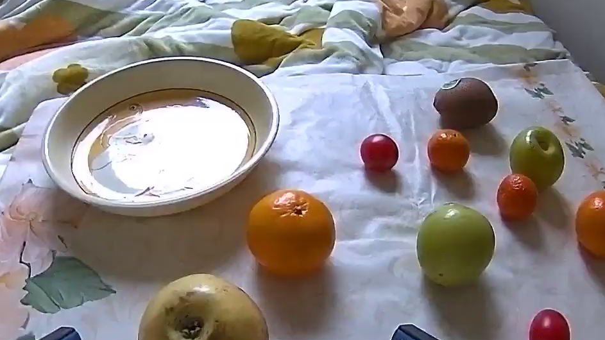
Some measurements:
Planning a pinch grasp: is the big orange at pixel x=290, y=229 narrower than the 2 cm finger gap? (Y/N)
N

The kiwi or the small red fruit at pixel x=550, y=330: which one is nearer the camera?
the small red fruit

